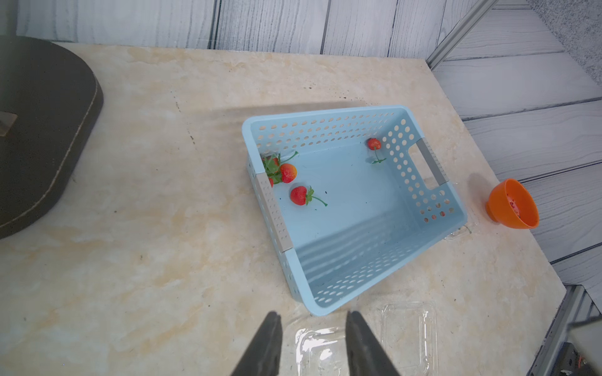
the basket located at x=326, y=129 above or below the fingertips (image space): above
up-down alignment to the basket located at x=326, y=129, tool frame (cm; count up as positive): 2.7
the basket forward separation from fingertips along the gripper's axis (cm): 25.6
